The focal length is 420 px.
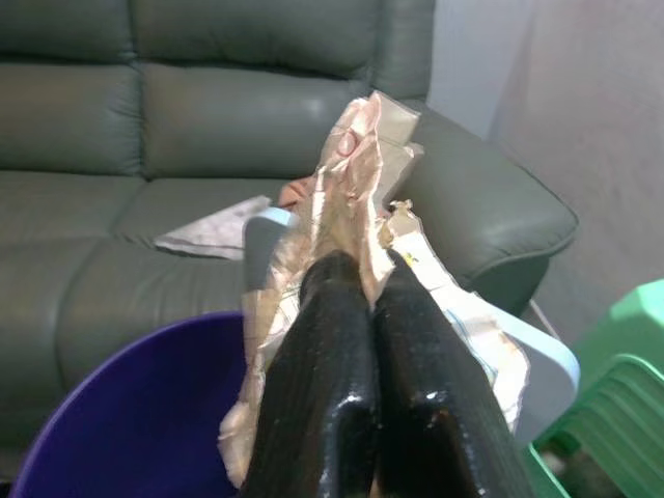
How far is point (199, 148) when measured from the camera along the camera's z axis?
95.5 centimetres

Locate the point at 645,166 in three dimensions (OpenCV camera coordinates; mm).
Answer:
(666, -161, 882)

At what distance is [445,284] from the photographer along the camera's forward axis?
117mm

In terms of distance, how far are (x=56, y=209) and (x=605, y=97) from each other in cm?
124.4

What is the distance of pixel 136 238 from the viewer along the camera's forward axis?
0.797 m

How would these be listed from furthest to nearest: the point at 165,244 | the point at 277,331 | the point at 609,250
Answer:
the point at 609,250 → the point at 165,244 → the point at 277,331

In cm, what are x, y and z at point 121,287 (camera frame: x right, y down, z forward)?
(-33.3, 7.2, 66.6)

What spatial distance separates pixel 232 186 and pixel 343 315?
928 mm

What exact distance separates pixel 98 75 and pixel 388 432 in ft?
3.622

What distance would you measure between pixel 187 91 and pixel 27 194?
395 mm

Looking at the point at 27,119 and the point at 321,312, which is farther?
the point at 27,119

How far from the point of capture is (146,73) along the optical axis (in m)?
0.958

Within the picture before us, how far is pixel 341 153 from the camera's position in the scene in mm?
113

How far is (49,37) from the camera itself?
891mm

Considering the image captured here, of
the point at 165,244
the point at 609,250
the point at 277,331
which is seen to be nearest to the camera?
the point at 277,331

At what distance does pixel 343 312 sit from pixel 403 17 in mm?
1120

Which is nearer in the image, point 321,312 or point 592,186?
point 321,312

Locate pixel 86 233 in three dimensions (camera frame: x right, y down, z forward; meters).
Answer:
(-0.468, -0.017, 0.802)

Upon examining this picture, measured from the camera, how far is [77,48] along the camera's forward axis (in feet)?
2.989

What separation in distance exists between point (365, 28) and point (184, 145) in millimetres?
501

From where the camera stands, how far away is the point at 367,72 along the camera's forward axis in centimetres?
103.3

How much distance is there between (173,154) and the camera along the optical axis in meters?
0.962

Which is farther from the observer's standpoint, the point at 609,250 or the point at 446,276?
the point at 609,250
